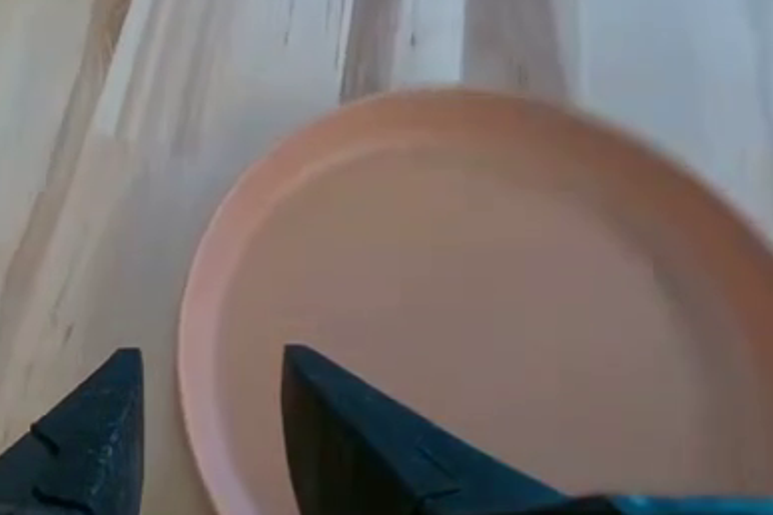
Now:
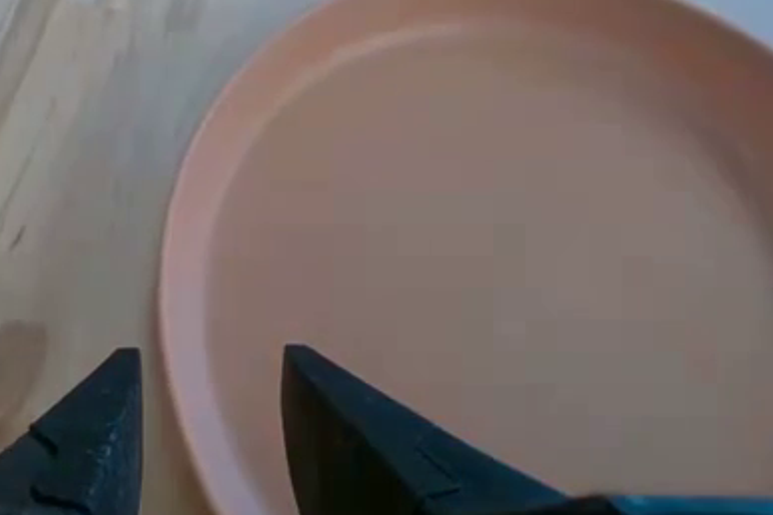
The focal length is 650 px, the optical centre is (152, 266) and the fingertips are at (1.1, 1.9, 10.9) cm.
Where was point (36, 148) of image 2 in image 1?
[77, 259]
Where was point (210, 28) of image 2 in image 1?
[206, 153]
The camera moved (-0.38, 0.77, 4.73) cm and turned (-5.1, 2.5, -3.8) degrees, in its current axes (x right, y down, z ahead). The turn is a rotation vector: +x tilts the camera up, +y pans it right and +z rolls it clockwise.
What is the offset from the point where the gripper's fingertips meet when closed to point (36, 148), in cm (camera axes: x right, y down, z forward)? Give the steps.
In image 1: (77, 259)
Lens distortion: small
Without the rotation = (77, 259) rotated by (5.1, -2.5, 3.8) degrees = (50, 195)
Shift in y = 195 - 148 = 47 px
Pixels from centre = 195 - 266 = -71 px
Depth = (focal length * move down - pixels from centre * move ahead) / shift = (650 * 0.77 - (-71) * 4.73) / 47 = (500.5 - (-335.83)) / 47 = 836.33 / 47 = 17.8 cm
Right of the camera = (x - centre x) * depth / focal length = (36 - 152) * 17.8 / 650 = -3.2 cm
Down from the camera = (y - centre y) * depth / focal length = (148 - 266) * 17.8 / 650 = -3.2 cm
Offset = (right, down, depth) - fingertips = (-3.2, -3.2, 17.8) - (1.1, 1.9, 10.9) = (-4.3, -5.1, 6.9) cm
Between the fingers? no
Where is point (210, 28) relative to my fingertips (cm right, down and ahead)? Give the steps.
In image 1: (206, 153)
Lens distortion: small
Without the rotation = (206, 153) rotated by (5.1, -2.5, 3.8) degrees = (188, 96)
Shift in y = 96 - 28 = 68 px
Pixels from centre = 96 - 266 = -170 px
Depth = (focal length * move down - pixels from centre * move ahead) / shift = (650 * 0.77 - (-170) * 4.73) / 68 = (500.5 - (-804.1)) / 68 = 1304.6 / 68 = 19.2 cm
Right of the camera = (x - centre x) * depth / focal length = (210 - 152) * 19.2 / 650 = 1.7 cm
Down from the camera = (y - centre y) * depth / focal length = (28 - 266) * 19.2 / 650 = -7.0 cm
Offset = (right, down, depth) - fingertips = (1.7, -7.0, 19.2) - (1.1, 1.9, 10.9) = (0.6, -8.9, 8.3) cm
Between the fingers? no
